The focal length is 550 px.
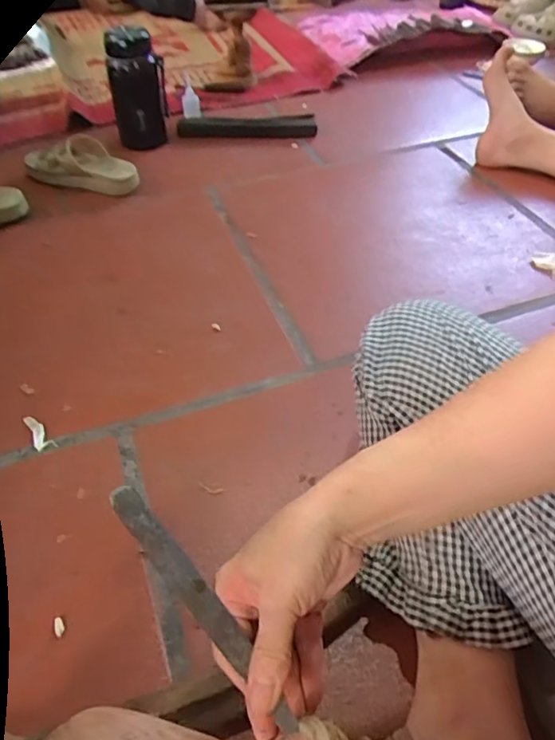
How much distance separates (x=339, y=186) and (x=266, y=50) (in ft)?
1.905

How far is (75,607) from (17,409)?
0.869 feet

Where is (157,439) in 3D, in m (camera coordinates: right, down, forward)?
(-0.142, 0.083, 0.655)

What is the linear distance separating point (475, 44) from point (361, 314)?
113.1 cm

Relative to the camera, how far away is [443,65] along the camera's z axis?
1.463 metres

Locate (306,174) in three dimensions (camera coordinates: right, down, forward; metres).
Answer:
(0.058, -0.389, 1.094)

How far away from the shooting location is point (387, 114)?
1.269 m

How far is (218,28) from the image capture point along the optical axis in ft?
4.653

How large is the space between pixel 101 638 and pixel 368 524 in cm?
32.5

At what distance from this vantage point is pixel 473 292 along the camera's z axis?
85.0 cm

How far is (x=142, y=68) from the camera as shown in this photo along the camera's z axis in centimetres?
101.7

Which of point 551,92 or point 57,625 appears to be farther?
point 551,92

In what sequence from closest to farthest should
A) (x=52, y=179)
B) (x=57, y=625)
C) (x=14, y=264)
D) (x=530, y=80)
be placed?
(x=57, y=625) → (x=14, y=264) → (x=52, y=179) → (x=530, y=80)

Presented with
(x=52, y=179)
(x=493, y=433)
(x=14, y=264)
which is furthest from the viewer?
(x=52, y=179)

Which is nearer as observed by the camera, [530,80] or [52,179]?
[52,179]

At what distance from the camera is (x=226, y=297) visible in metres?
0.829

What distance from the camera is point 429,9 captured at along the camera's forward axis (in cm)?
197.5

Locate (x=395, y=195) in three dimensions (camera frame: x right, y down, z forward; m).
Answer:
(0.219, -0.325, 1.029)

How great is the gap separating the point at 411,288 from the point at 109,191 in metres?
0.574

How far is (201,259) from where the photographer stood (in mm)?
874

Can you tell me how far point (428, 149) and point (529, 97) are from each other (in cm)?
21.3

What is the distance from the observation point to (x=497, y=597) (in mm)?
449
